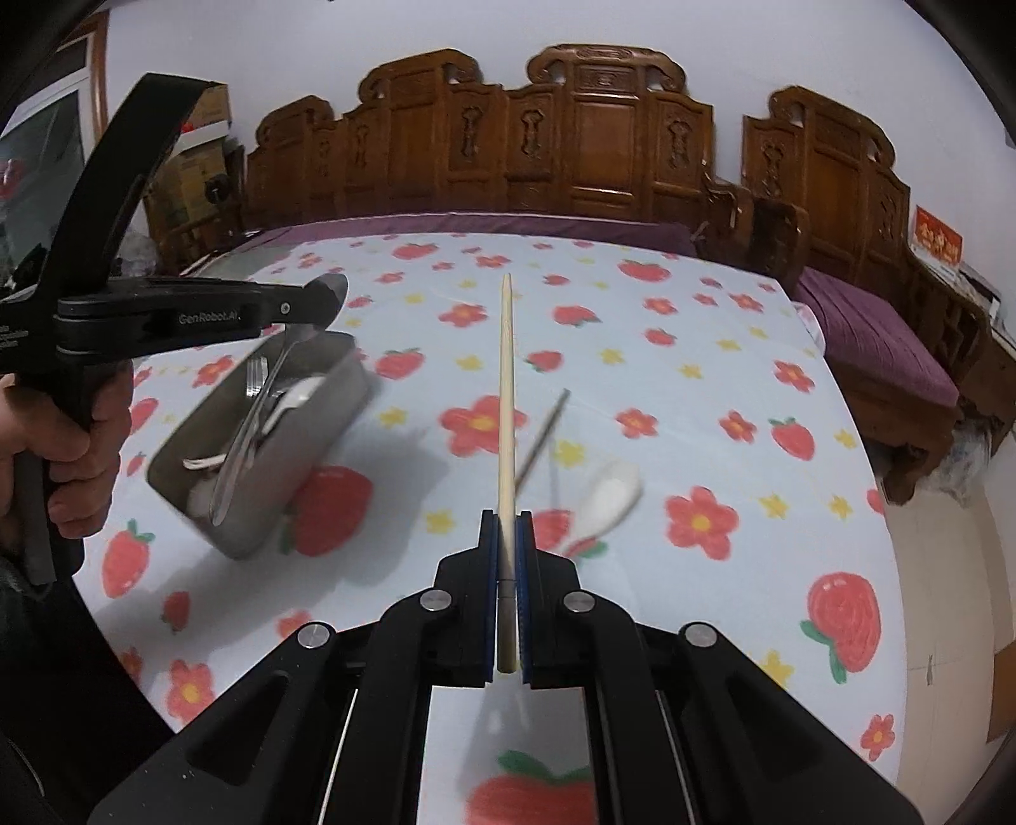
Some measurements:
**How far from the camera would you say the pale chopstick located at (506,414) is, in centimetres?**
15.3 centimetres

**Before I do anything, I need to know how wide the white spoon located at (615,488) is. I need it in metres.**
0.030 metres

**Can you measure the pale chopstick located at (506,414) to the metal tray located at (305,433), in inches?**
7.4 inches

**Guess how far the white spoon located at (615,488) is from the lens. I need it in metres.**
0.253 metres

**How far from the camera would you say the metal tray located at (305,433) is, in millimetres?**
265 millimetres

